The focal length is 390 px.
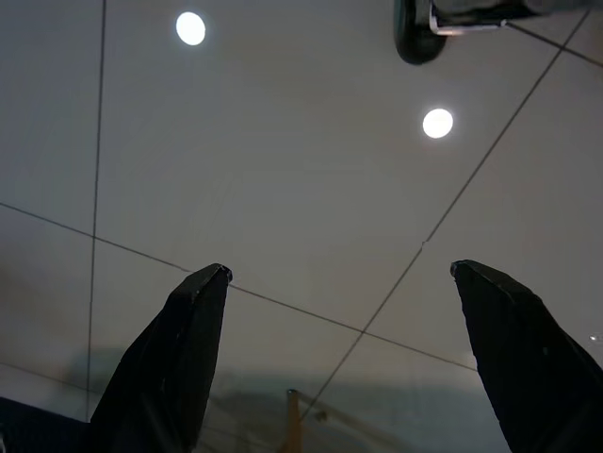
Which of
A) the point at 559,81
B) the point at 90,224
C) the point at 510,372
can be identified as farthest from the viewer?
the point at 90,224

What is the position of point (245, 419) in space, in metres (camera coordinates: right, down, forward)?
(-0.157, 0.510, 1.007)

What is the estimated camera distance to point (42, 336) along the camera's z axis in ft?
2.97

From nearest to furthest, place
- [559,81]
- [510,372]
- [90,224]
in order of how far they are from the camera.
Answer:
1. [510,372]
2. [559,81]
3. [90,224]

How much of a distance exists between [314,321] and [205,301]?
2.460 ft

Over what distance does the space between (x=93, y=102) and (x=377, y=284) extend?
1.942 ft

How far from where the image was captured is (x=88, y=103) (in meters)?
0.62

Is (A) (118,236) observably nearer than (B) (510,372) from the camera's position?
No

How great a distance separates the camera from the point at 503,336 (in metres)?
0.08

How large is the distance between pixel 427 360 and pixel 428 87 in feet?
1.92

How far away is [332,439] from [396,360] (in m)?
0.35

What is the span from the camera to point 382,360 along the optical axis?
0.85 metres

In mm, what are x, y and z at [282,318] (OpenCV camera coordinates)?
(-48, 196, 815)

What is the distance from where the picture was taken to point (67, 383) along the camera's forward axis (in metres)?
0.99

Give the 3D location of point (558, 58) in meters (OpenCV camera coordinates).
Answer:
(0.348, -0.231, 0.524)

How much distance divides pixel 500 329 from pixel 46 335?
107.7 cm

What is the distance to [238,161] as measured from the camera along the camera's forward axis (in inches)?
25.11

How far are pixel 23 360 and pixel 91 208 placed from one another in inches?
20.49

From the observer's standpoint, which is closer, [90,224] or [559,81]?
[559,81]

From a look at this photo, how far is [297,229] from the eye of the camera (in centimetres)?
70.1

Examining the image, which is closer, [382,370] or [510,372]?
[510,372]

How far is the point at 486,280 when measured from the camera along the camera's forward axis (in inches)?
3.67

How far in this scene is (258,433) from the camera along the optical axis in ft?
3.41
